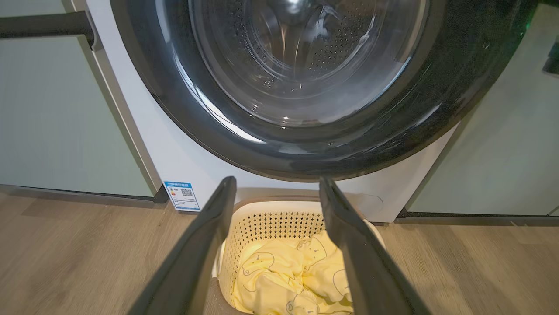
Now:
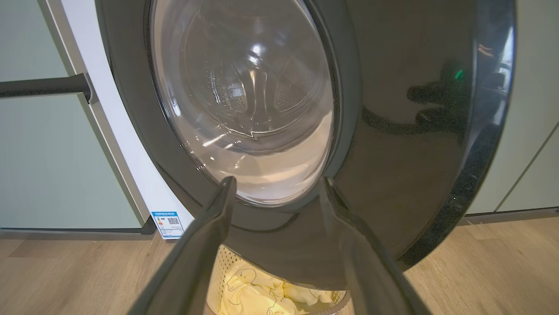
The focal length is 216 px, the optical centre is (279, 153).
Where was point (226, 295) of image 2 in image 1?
[240, 279]
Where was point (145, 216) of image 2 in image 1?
[157, 185]
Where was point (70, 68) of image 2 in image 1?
[69, 3]
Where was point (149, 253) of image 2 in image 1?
[161, 222]
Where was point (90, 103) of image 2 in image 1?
[93, 49]
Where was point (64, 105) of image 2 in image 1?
[63, 50]
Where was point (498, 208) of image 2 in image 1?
[551, 212]
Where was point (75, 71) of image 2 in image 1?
[74, 8]
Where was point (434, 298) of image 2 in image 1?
[469, 305]
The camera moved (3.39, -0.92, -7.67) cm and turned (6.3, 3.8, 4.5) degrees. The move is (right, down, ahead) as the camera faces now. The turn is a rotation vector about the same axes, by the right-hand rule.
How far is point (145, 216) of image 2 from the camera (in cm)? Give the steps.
Same point in image 1: (157, 185)
Lens distortion: small
With the camera's turn undone = (157, 185) rotated by (-6.3, -3.8, -4.5) degrees = (138, 222)
Disparity in x = 138 - 145 = -7 px, too small to triangulate
Depth by eye ~ 59.0 cm
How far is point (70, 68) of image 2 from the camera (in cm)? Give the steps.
Same point in image 1: (69, 3)
Lens distortion: too large to triangulate
Depth by eye ~ 36.2 cm
